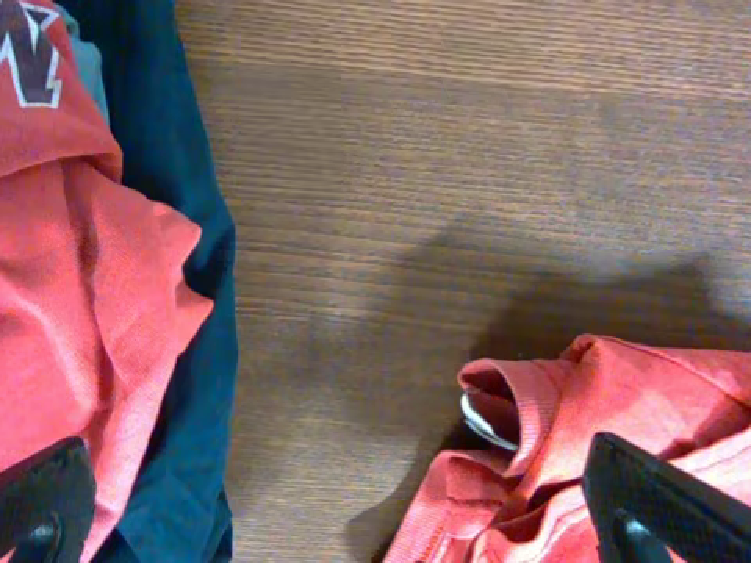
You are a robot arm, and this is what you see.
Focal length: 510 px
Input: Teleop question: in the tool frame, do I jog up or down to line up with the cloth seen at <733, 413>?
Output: In gripper coordinates, pointing straight at the cloth seen at <733, 413> requires the gripper to move down.
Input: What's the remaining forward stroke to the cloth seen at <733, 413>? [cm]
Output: For the fingertips to be even with the cloth seen at <733, 413>, the arm must advance 7.4 centimetres.
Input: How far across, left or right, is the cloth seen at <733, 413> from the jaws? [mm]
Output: The lateral offset of the cloth seen at <733, 413> from the gripper fingertips is 144 millimetres right.
